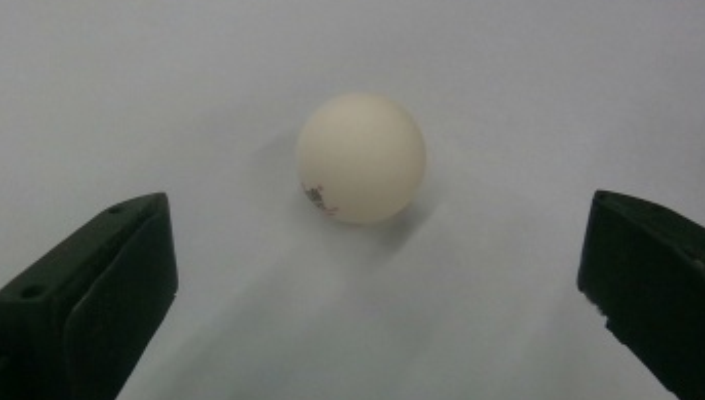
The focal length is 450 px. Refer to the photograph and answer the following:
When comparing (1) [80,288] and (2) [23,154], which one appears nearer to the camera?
(1) [80,288]

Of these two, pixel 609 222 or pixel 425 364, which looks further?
pixel 425 364

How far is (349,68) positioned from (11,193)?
0.445 feet

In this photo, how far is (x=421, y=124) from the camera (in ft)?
0.592

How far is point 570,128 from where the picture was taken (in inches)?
7.54

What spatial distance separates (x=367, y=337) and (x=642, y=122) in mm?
162

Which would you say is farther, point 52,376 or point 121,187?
point 121,187

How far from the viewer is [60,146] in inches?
5.86

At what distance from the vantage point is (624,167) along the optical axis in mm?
182

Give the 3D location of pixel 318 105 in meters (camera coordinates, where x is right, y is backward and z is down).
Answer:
(-0.014, -0.179, -0.038)

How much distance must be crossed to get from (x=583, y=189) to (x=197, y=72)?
160mm

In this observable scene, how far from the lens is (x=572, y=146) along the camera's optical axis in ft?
0.607

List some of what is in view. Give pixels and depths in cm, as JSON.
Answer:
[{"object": "ball", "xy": [361, 158], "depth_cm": 12.1}]

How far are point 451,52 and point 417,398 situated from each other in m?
0.157

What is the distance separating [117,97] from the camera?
16.6 cm

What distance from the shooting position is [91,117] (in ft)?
0.518

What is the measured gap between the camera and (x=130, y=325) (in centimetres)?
6.9

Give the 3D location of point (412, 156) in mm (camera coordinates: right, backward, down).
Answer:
(17, -127, -12)
